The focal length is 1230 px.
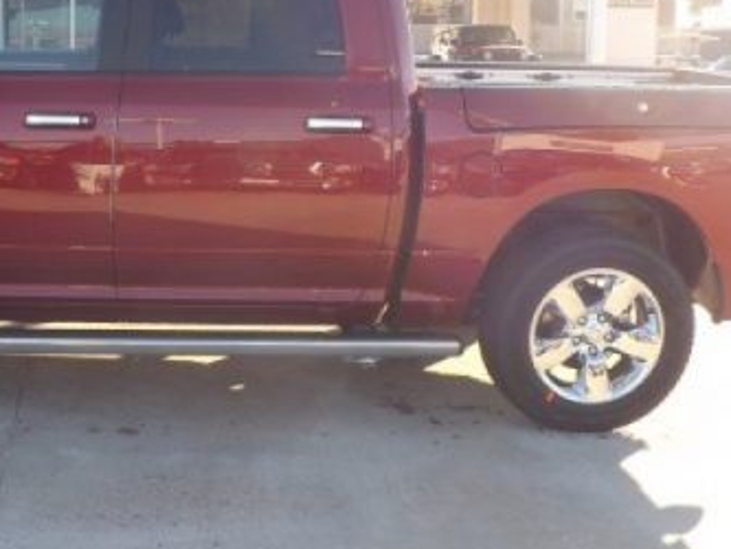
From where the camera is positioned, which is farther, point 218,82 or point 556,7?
point 556,7

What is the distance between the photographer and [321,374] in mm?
6132

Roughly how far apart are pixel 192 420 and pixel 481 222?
4.84 feet

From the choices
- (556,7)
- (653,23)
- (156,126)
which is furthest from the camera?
(556,7)

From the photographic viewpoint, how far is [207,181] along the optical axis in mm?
4917

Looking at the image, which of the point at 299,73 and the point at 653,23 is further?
the point at 653,23

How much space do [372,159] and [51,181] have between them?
1295 mm

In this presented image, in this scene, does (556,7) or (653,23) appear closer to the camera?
(653,23)

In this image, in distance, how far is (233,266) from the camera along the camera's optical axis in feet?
16.6

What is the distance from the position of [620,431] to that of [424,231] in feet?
4.16

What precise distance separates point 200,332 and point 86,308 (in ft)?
1.68

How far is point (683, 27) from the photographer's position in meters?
76.8

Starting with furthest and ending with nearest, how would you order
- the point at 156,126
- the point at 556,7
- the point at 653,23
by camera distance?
the point at 556,7, the point at 653,23, the point at 156,126

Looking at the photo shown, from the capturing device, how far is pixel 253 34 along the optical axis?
5.07 m

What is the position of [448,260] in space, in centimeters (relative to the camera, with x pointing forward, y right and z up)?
(519, 33, 6)

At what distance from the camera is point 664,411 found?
594cm

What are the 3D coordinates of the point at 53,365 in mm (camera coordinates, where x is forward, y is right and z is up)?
(5918, -1519, -450)

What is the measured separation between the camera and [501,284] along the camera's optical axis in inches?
209

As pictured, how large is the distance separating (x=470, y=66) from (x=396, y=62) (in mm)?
1321

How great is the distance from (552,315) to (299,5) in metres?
1.67

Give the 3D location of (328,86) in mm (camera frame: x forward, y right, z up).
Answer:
(5010, -152, 763)

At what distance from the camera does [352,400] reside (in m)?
5.74

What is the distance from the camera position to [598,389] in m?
5.41
